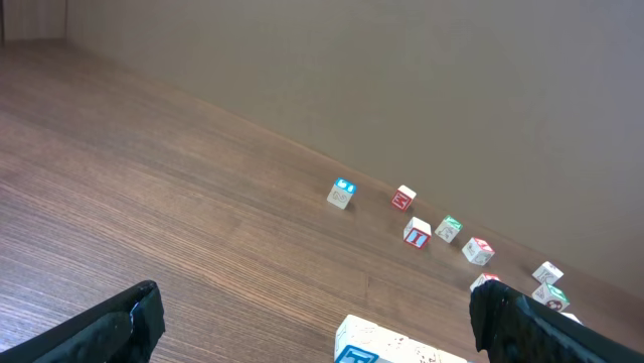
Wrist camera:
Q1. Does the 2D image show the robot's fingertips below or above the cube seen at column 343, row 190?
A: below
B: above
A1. A

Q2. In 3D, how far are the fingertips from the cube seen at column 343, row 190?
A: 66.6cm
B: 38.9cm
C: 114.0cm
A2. B

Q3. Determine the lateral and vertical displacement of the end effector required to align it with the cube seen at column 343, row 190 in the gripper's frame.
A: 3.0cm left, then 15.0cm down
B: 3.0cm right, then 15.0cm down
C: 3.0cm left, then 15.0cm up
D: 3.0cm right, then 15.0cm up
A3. B

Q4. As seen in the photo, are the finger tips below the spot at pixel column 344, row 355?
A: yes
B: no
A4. B

